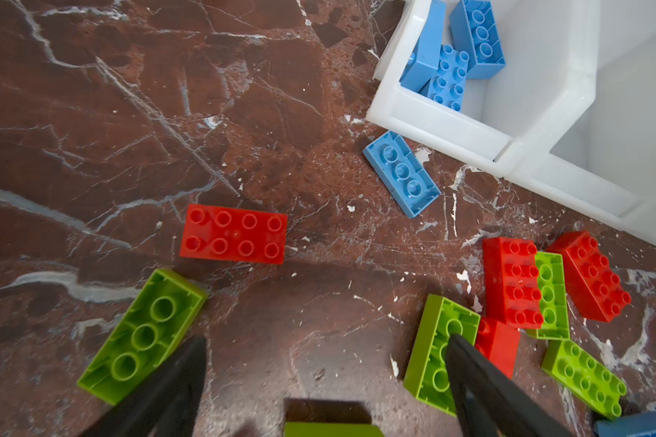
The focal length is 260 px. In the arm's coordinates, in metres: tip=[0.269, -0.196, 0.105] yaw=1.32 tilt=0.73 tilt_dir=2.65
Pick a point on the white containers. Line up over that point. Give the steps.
White containers: pixel (437, 131)
Spot straight below the gripper: (293, 312)
Offset right in the image ≈ 0.100 m
Offset up in the image ≈ 0.120 m
Image right, in the arm's axes = (cos(yaw), sin(yaw)) = (cos(1.32), sin(1.32)) = (0.248, 0.969)
Image up, in the arm's axes = (-sin(yaw), cos(yaw)) = (-0.969, 0.248)
Move = offset right * image right + offset up * image up = 0.100 * (0.248, 0.969) + 0.120 * (-0.969, 0.248) = (-0.091, 0.127) m
New position = tip + move = (0.269, -0.196) + (-0.091, 0.127) = (0.178, -0.069) m
Distance to move = sqrt((-0.091)^2 + 0.127^2) = 0.156 m
Lined up to begin with (within 0.02 m)? 0.156 >= 0.02, so no
